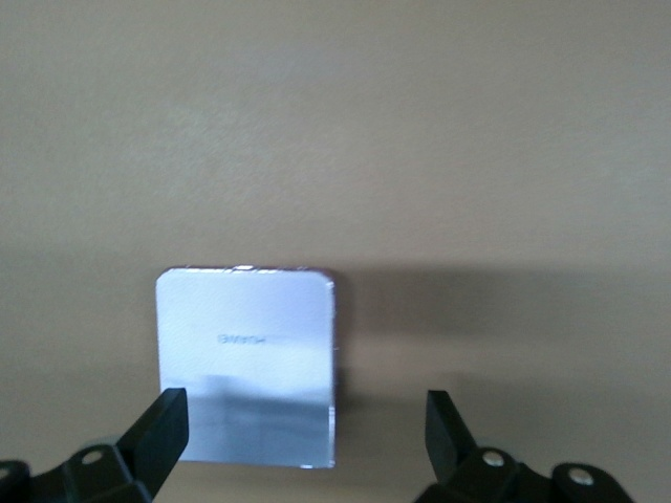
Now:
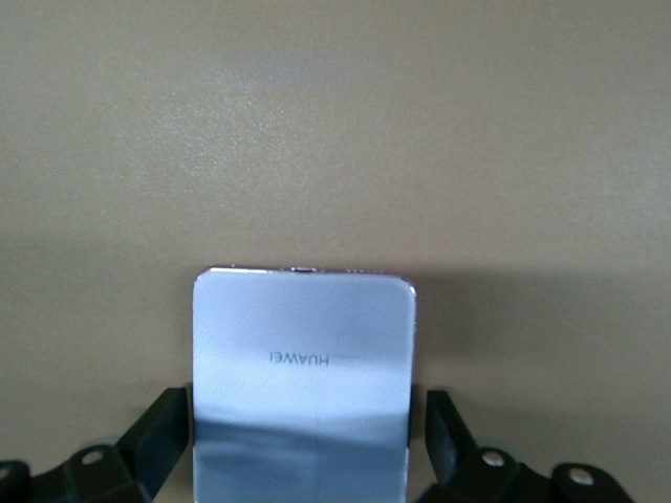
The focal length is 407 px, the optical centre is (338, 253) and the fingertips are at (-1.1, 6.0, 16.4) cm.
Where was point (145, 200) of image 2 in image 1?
[118, 214]
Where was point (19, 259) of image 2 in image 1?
[17, 266]
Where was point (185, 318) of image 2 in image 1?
[153, 310]
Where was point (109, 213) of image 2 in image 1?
[89, 226]
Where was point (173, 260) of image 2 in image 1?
[142, 263]
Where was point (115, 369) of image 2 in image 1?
[99, 354]
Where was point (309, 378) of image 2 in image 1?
[250, 355]
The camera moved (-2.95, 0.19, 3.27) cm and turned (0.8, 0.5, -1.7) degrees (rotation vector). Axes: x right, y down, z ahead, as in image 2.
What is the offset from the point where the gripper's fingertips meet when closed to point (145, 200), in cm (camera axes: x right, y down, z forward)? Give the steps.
In image 1: (118, 214)
Lens distortion: small
Without the rotation = (118, 214) rotated by (-0.8, -0.5, 1.7) degrees = (115, 213)
Shift in x = 115 - 145 = -30 px
Pixels from centre = 115 - 338 = -223 px
Depth = (focal length × move right - pixels from centre × move ahead) / shift = (407 × (-2.95) - (-223) × 3.27) / (-30) = (-1200.65 - (-729.21)) / (-30) = -471.44 / (-30) = 15.7 cm
Right of the camera = (x - centre x) × depth / focal length = (145 - 338) × 15.7 / 407 = -7.4 cm
Down from the camera = (y - centre y) × depth / focal length = (200 - 253) × 15.7 / 407 = -2.0 cm
From the fingertips = (right, down, depth) - fingertips = (-7.4, -2.0, 15.7) - (-1.1, 6.0, 16.4) = (-6.3, -8.0, -0.7) cm
If I closed now, would that point be between the fingertips? no
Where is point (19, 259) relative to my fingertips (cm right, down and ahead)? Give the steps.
In image 1: (17, 266)
Lens distortion: small
Without the rotation = (17, 266) rotated by (-0.8, -0.5, 1.7) degrees = (11, 262)
Shift in x = 11 - 19 = -8 px, too small to triangulate
Depth by eye ≈ 15.1 cm
Right of the camera ≈ -12.0 cm
Down from the camera ≈ 0.2 cm
From the fingertips = (right, down, depth) - fingertips = (-12.0, 0.2, 15.1) - (-1.1, 6.0, 16.4) = (-10.9, -5.8, -1.3) cm
If I closed now, would that point be between the fingertips? no
